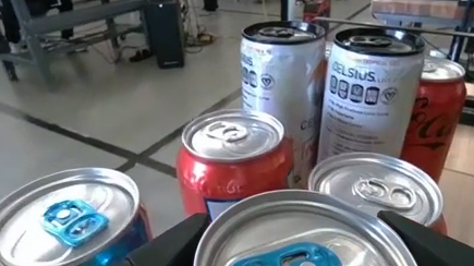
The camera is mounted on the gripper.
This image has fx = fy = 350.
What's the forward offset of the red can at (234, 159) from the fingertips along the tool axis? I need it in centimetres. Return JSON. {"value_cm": 6.7}
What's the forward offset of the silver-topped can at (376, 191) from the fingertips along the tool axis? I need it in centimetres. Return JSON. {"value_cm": 4.0}
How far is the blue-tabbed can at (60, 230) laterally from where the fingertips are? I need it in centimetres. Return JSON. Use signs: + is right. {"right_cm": -7.5}
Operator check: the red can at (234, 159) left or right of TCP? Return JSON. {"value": "left"}
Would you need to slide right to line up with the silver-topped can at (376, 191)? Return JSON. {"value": true}
